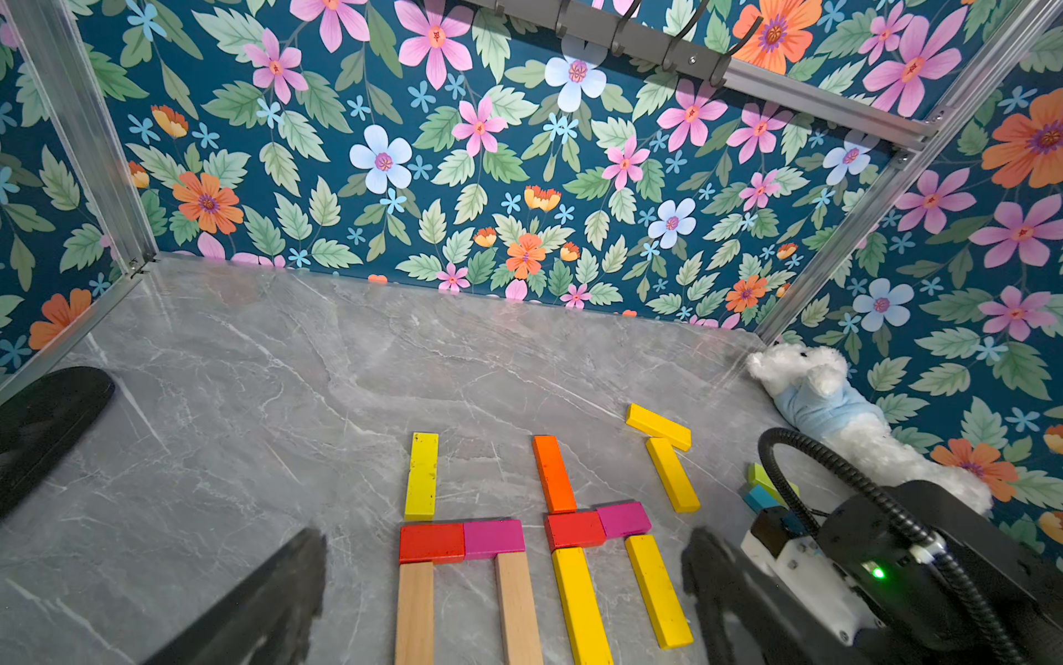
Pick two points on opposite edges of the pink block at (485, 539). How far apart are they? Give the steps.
Physical size ≈ 5.9 cm
Edge pixels: (464, 541), (523, 537)
Apparent size = √((523 - 464)² + (541 - 537)²) = 59 px
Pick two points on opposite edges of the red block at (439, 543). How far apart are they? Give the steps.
Physical size ≈ 5.9 cm
Edge pixels: (400, 544), (464, 543)
Apparent size = √((464 - 400)² + (544 - 543)²) = 64 px
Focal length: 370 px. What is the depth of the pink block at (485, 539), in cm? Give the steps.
Distance from the camera = focal length × physical size / apparent size = 370 × 5.9 / 59 = 37.0 cm
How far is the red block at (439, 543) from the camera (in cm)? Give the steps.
Distance from the camera = focal length × physical size / apparent size = 370 × 5.9 / 64 = 34.1 cm
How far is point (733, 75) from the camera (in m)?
0.485
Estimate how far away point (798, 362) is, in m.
0.600
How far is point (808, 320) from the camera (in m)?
0.761
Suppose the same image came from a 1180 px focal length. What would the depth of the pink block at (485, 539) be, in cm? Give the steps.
Distance from the camera = focal length × physical size / apparent size = 1180 × 5.9 / 59 = 118.0 cm
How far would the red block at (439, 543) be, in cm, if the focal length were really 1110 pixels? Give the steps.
Distance from the camera = focal length × physical size / apparent size = 1110 × 5.9 / 64 = 102.3 cm
